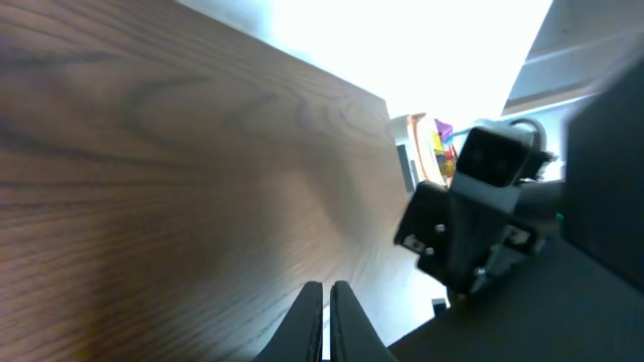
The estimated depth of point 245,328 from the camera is 27 centimeters.
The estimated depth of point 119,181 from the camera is 20 centimeters.
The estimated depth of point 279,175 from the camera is 37 centimeters.
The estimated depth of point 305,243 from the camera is 39 centimeters.
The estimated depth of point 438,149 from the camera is 125 centimeters.
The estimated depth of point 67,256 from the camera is 17 centimeters.
